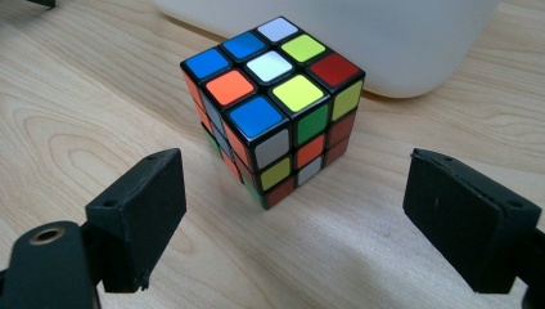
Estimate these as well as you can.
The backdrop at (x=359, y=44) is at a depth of 0.143 m.
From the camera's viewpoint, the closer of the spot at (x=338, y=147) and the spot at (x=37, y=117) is the spot at (x=338, y=147).
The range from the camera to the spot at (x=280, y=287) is 0.120 m.
